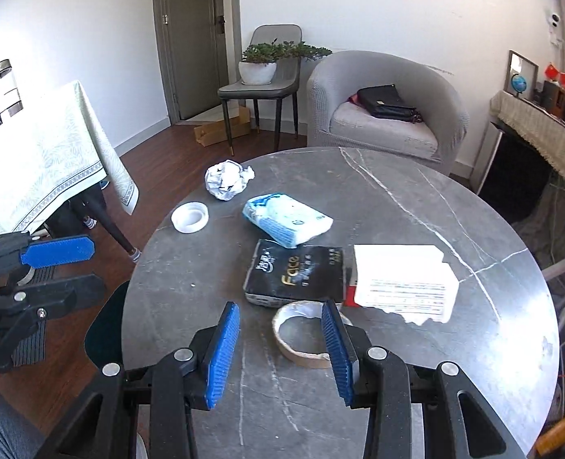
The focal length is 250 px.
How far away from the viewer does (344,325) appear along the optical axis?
9.4 centimetres

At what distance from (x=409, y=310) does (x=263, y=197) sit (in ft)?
0.583

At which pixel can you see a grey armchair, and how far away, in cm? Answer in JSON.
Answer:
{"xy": [382, 131], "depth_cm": 92.8}

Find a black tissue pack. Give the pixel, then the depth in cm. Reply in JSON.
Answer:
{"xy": [295, 278], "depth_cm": 18.3}

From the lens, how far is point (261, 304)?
0.603 ft

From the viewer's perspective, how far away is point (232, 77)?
2528mm

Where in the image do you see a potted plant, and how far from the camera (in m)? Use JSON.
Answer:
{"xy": [264, 64], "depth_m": 1.157}

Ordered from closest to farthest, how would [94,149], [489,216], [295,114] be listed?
[489,216], [94,149], [295,114]

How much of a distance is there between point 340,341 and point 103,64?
222.5cm

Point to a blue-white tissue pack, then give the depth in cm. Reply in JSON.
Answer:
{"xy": [287, 219], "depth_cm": 21.7}

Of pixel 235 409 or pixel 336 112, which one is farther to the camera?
pixel 336 112

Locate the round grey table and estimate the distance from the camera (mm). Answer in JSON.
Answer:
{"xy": [430, 341], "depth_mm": 157}

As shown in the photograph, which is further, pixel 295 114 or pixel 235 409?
pixel 295 114

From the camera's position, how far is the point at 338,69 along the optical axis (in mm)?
1019

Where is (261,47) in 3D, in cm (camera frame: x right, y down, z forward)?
(-10.9, -96.5, 106.5)

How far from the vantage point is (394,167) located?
35.2 centimetres

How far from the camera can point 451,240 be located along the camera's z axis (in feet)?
0.782

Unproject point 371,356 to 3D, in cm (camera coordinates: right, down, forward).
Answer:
(3.0, 4.2, 7.1)

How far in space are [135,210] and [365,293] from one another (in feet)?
4.253

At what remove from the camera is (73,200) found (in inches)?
35.44

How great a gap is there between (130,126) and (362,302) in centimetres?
228.1

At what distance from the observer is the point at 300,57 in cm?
123.3

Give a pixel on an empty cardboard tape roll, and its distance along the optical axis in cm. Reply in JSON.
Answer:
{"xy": [303, 340], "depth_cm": 16.7}
